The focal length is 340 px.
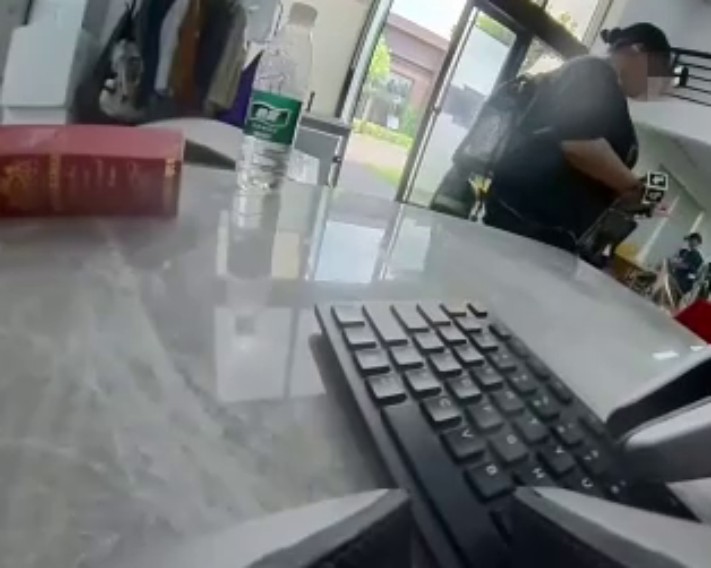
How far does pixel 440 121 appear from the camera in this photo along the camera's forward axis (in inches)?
134.67

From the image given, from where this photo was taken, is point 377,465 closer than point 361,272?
Yes

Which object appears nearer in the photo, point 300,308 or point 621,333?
point 300,308

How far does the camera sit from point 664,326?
453 millimetres

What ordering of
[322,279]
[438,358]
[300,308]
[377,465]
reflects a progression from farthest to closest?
[322,279] > [300,308] > [438,358] > [377,465]

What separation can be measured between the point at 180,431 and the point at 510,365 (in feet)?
0.53

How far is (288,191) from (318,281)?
26.7 centimetres

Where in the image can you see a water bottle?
(266,121)

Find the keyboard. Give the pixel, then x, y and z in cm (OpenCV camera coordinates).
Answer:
(474,397), at (5.4, 5.3, 14.6)

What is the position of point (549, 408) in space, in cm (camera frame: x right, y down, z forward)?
(9.4, 6.2, 14.3)

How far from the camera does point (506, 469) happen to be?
0.371 ft

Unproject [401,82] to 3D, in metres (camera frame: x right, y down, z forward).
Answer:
(0.367, -2.006, 3.184)

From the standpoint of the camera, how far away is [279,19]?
229.6 cm

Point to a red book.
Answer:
[35, 175]

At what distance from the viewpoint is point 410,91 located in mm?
3243

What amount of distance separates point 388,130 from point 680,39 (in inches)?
175.95

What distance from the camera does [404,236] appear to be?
0.44 meters

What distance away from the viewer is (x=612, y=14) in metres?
2.88

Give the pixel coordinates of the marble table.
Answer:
(1, 397)

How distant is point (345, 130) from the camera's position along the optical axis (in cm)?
294.1

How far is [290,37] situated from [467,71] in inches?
143.53
